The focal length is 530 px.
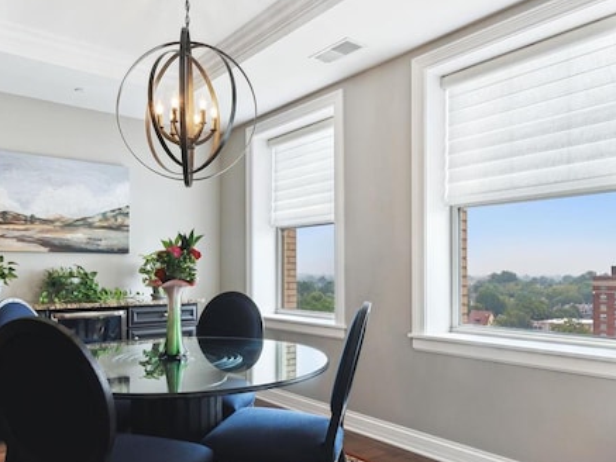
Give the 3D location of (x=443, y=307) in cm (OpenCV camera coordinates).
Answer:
(85, 49, 346)

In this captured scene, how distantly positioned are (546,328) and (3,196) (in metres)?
3.84

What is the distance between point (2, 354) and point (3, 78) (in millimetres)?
3010

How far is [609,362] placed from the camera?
2557 millimetres

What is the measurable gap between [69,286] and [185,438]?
2318 mm

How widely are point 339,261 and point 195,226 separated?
1.77 m

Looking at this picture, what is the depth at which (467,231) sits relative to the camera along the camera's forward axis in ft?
11.5

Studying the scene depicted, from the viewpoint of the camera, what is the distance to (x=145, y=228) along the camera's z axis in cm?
475

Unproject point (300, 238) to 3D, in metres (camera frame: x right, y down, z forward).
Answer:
(-0.07, 0.07, 4.84)

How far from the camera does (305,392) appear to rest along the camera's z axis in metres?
4.28

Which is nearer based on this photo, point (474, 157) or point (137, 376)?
point (137, 376)

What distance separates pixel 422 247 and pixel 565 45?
4.36ft

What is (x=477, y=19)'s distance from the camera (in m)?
3.13

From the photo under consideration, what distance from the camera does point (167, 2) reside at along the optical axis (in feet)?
10.1

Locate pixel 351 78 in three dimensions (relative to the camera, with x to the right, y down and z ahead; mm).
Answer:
(312, -1125, 3968)

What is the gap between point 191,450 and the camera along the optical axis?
6.11ft

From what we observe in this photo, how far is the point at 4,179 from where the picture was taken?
12.8ft

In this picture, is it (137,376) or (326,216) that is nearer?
(137,376)

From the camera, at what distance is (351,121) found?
156 inches

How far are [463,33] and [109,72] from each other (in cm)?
243

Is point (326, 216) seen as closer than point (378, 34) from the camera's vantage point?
No

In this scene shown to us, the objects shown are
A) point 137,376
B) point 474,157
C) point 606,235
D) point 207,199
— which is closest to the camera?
point 137,376

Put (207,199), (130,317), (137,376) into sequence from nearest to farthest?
1. (137,376)
2. (130,317)
3. (207,199)
